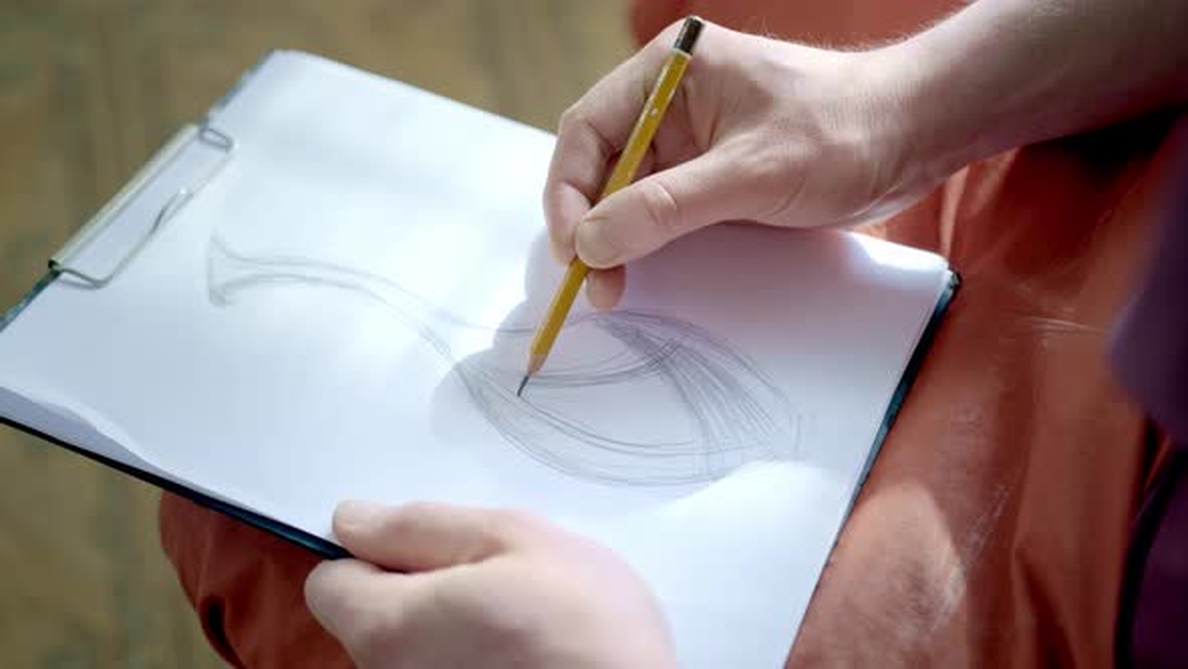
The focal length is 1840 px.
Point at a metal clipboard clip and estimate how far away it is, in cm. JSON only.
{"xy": [143, 206], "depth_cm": 76.9}
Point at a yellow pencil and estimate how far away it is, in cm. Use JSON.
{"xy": [617, 182], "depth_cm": 72.8}
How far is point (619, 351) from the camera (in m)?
0.723
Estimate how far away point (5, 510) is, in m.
1.015
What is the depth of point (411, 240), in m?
0.766
